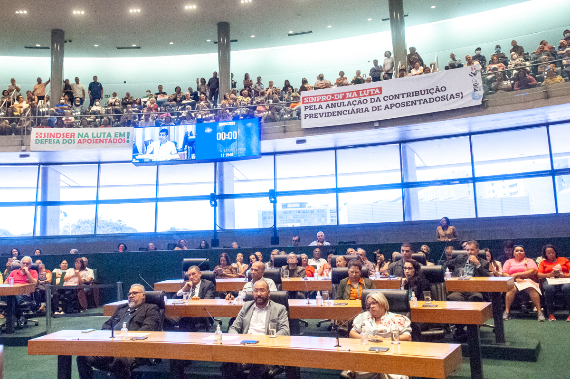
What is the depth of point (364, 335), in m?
3.709
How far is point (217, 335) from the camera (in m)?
4.098
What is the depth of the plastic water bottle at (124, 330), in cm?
444.9
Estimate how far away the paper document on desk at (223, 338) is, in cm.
426.2
